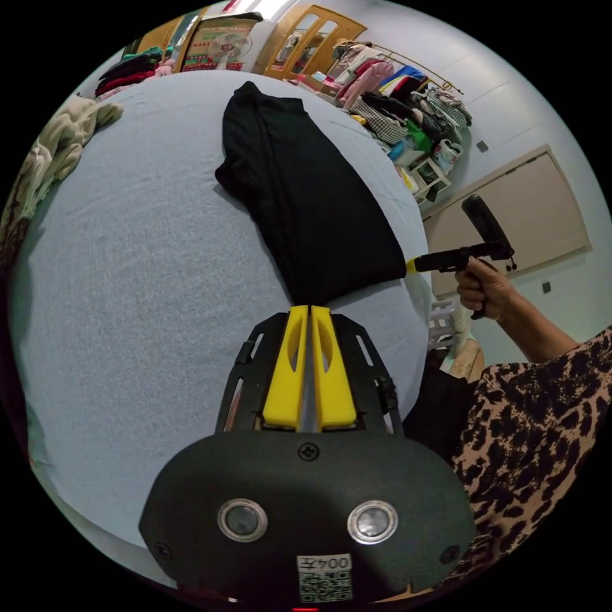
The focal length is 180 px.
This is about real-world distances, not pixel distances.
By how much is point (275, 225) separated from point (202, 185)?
0.357 feet

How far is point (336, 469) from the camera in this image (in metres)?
0.041

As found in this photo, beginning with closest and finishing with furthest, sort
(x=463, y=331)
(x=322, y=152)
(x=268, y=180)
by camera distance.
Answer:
(x=268, y=180) < (x=322, y=152) < (x=463, y=331)

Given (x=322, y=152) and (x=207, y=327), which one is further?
(x=322, y=152)

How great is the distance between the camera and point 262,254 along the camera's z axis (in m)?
0.178

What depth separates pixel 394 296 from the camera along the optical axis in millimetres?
261

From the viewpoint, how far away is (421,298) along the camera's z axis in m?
0.303

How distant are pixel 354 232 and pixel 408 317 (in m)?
0.160

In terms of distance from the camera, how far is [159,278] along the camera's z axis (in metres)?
0.128

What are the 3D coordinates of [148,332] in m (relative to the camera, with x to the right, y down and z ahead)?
(-0.138, 0.018, 0.117)

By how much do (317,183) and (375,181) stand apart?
0.666ft

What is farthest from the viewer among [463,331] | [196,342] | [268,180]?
[463,331]

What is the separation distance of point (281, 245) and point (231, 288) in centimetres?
6.5

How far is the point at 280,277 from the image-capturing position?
0.182 metres

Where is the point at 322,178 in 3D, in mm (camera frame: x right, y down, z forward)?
(20, -198, 224)

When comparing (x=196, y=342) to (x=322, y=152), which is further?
(x=322, y=152)

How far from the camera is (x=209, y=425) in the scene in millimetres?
124

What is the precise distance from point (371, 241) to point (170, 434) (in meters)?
0.321

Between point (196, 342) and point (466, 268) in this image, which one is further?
point (466, 268)

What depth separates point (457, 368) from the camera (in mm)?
1106

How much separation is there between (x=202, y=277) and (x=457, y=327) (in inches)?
63.90

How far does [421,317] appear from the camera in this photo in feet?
0.958

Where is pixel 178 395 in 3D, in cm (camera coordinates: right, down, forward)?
(-11.1, 7.1, 11.8)
